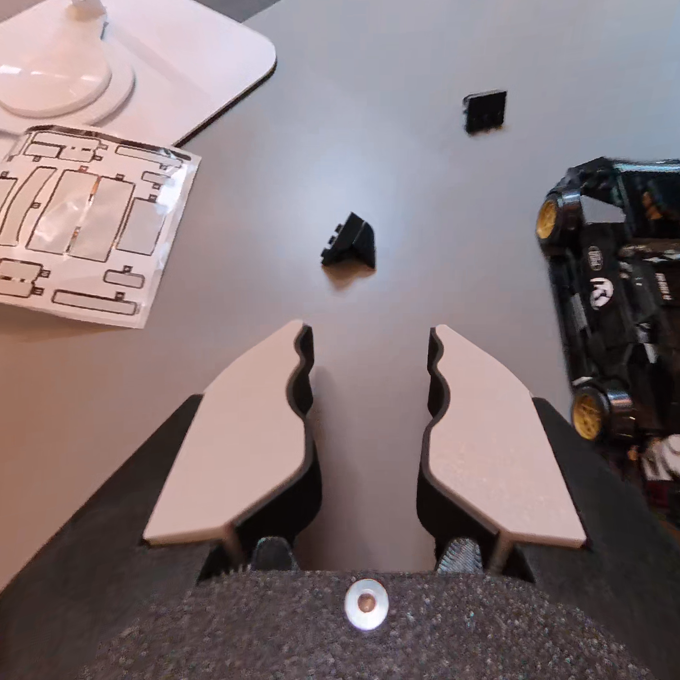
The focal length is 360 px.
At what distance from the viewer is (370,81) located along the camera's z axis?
0.24 metres

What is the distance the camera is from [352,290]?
0.577 ft

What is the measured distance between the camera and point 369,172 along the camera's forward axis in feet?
0.68

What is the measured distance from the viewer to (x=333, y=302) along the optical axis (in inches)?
6.86

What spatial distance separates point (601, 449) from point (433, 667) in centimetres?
13.3

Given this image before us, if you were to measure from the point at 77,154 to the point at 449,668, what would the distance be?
0.833 ft

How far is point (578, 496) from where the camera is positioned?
0.06m

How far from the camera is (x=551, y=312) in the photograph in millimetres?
164

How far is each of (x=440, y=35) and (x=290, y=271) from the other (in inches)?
8.41

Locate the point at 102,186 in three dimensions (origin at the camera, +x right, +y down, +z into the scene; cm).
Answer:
(-11.6, -7.5, 19.6)

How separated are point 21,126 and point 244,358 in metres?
0.22

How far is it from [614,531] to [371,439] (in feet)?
0.32

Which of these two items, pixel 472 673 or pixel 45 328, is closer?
pixel 472 673

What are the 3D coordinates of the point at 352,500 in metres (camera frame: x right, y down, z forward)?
(0.006, 0.062, 0.137)

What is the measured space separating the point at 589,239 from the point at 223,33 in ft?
0.88

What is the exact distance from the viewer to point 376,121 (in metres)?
0.22

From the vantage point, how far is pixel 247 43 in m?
0.25

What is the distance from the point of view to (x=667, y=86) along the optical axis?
0.22 metres

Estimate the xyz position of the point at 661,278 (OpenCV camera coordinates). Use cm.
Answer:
(11.6, -2.2, 12.0)

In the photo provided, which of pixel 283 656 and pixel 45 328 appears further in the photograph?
pixel 45 328
